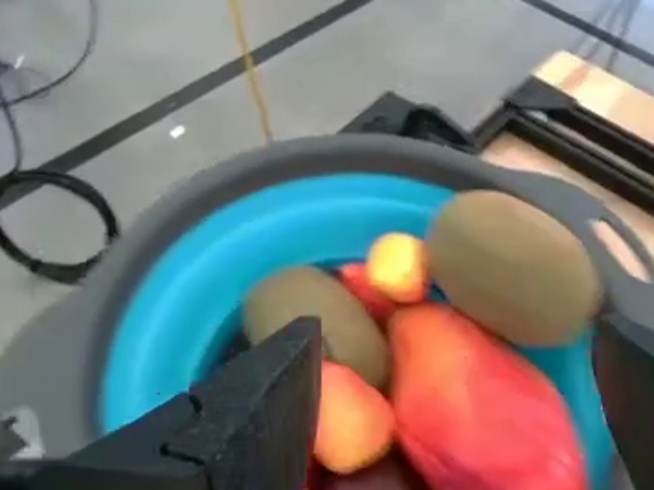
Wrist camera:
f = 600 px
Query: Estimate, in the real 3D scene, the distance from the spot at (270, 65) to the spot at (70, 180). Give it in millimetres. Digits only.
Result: 838
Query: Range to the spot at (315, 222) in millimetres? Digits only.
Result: 267
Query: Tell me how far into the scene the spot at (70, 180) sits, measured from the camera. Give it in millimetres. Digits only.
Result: 1546
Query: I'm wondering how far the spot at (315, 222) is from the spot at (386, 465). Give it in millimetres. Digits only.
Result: 108
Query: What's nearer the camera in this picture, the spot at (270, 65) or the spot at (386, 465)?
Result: spot at (386, 465)
